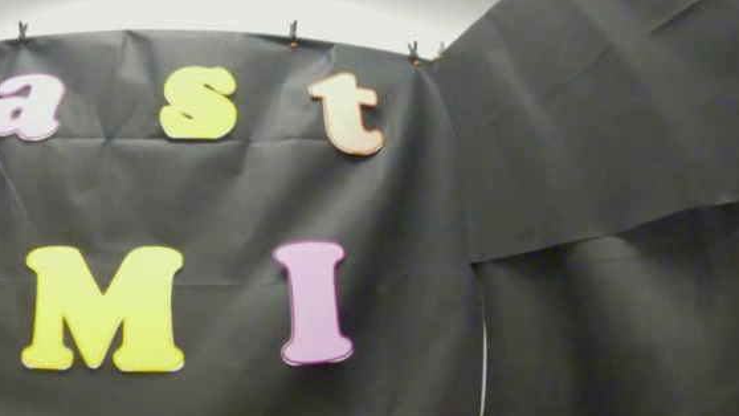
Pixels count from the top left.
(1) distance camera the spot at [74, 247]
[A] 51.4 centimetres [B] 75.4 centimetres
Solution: B
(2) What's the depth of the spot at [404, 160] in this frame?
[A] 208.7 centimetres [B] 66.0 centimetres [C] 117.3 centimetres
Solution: C
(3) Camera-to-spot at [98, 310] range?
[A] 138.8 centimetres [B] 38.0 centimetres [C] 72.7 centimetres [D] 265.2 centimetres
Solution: C
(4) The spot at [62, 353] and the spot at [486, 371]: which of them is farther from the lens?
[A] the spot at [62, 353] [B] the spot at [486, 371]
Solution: B
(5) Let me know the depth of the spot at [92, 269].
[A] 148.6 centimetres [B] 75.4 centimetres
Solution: B
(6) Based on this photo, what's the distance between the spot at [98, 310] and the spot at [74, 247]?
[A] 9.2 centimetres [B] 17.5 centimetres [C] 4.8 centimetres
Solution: B
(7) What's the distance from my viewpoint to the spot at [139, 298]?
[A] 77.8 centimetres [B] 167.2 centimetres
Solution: A
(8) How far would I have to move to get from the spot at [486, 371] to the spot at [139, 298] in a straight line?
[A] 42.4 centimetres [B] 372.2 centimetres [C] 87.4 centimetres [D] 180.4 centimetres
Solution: C
